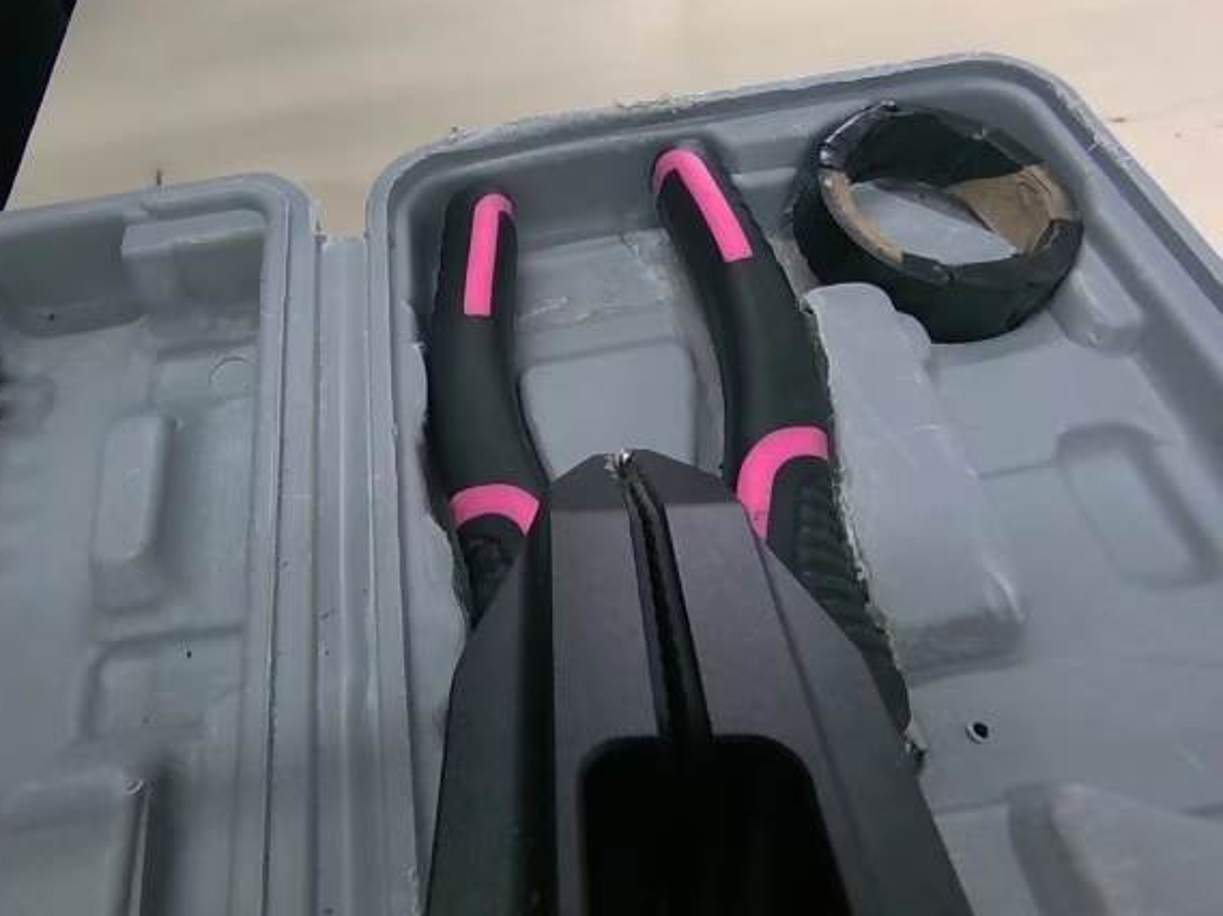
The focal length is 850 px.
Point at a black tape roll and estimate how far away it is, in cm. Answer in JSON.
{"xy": [953, 153], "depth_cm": 14.6}
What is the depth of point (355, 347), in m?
0.129
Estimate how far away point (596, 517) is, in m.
0.080
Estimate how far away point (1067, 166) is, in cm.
13.9
